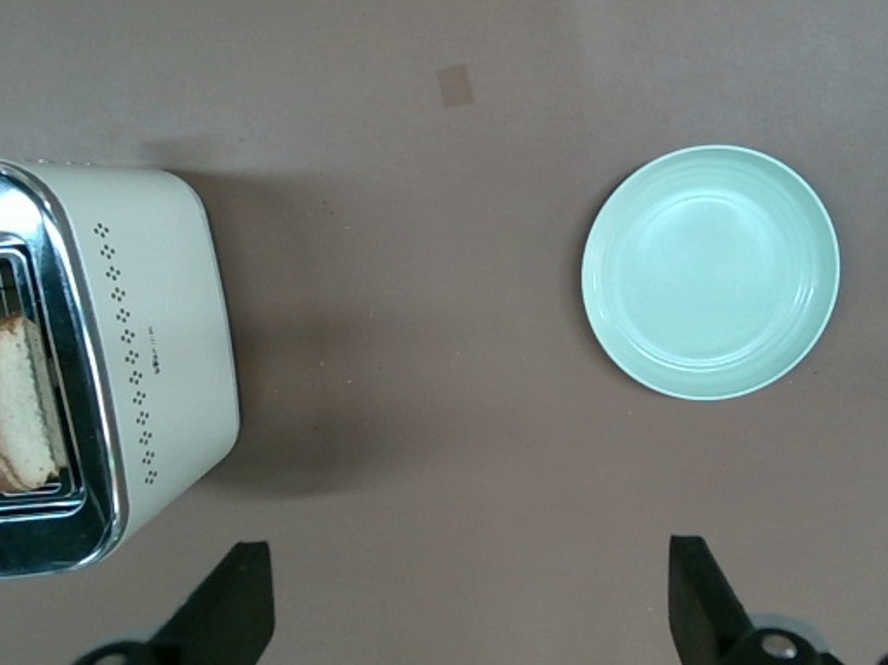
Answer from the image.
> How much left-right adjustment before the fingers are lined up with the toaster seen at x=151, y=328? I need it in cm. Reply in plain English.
Lining my fingers up with the toaster seen at x=151, y=328 takes a sideways move of 23.0 centimeters left.
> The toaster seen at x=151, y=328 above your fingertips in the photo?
Yes.
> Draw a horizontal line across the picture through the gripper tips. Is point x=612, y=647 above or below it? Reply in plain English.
In the picture, point x=612, y=647 is below the gripper tips.
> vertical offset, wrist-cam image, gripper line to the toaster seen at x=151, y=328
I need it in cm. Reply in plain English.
For the arm to point straight at the toaster seen at x=151, y=328, its up/down shift in the gripper's own frame is 2.0 centimeters up.
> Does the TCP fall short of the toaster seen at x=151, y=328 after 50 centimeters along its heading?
No
